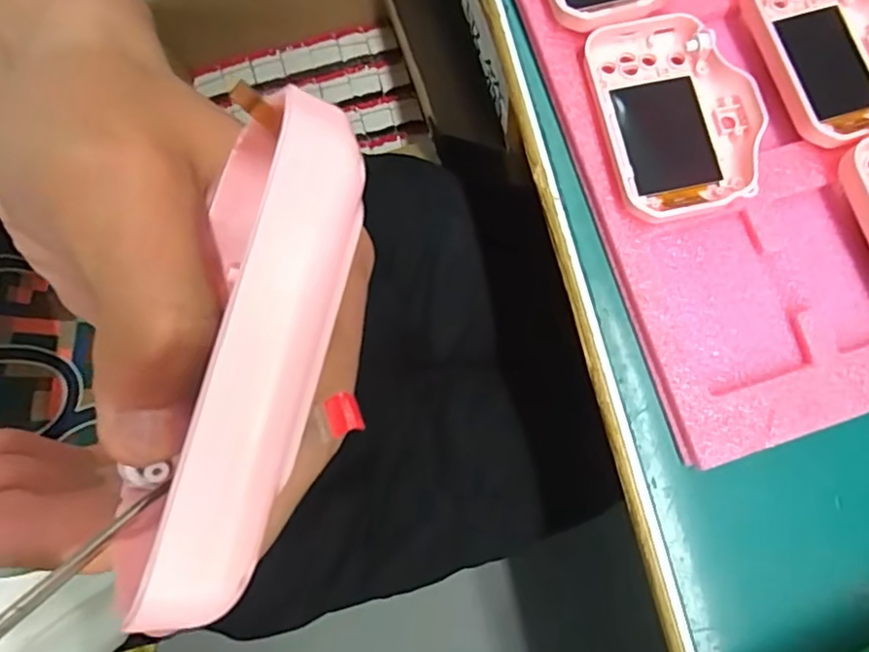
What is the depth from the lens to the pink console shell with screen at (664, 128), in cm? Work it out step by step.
Edge pixels: (655, 15), (713, 208)
True size across the view: about 8.0 cm
Size in pixels = sqrt((713 - 655)^2 + (208 - 15)^2) = 202 px
Focal length: about 600 px
Depth = focal length * true size / size in pixels = 600 * 8.0 / 202 = 23.8 cm
